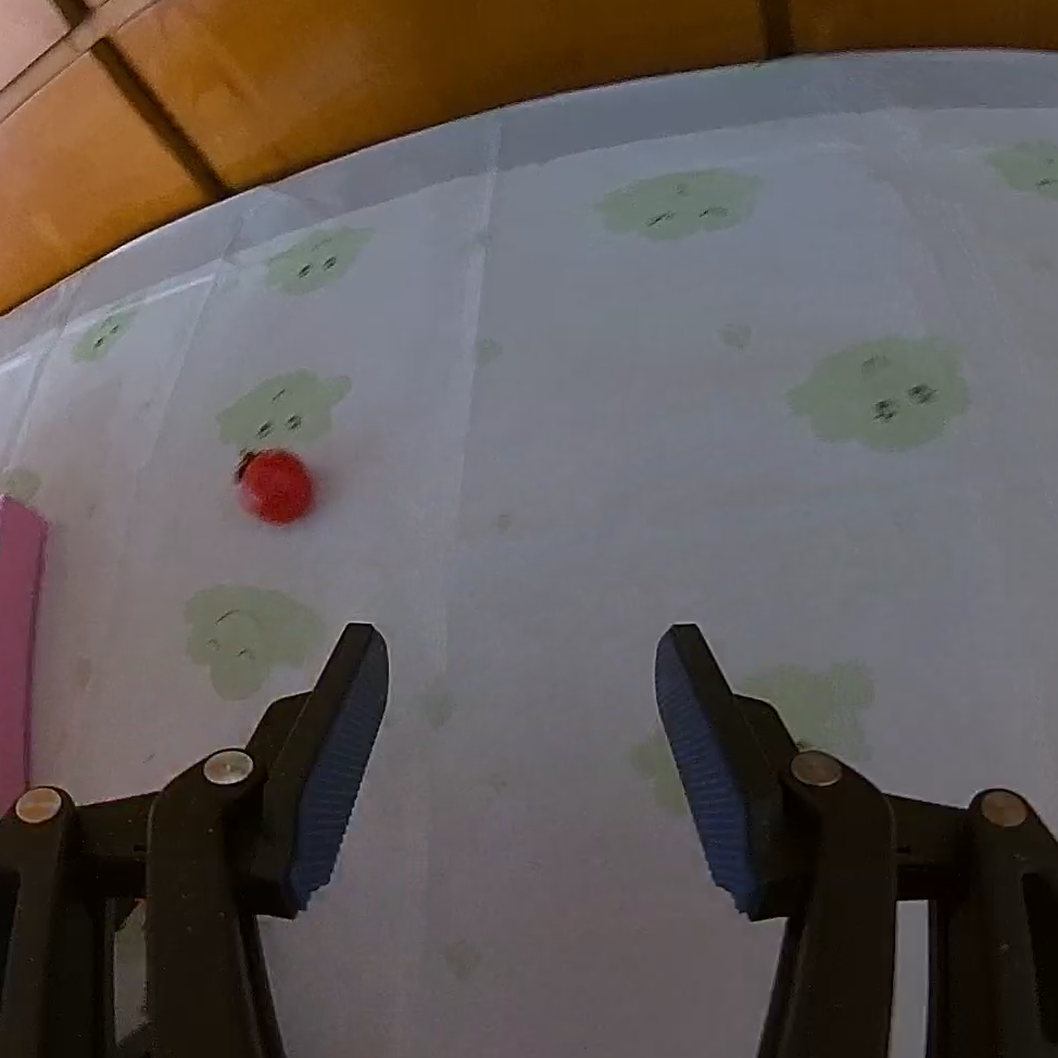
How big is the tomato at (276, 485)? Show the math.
Real span ≈ 2.9 cm
Edges: (266, 448), (287, 525)
Apparent span = √((287 - 266)² + (525 - 448)²) = 80 px
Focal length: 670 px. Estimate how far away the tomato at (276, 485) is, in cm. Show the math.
Distance from the camera = focal length × real span / apparent span = 670 × 2.9 / 80 = 24.3 cm
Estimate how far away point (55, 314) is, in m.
0.408
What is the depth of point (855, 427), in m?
0.190
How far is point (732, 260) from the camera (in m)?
0.236
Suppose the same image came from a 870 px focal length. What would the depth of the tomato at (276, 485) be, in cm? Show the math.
Distance from the camera = focal length × real span / apparent span = 870 × 2.9 / 80 = 31.5 cm
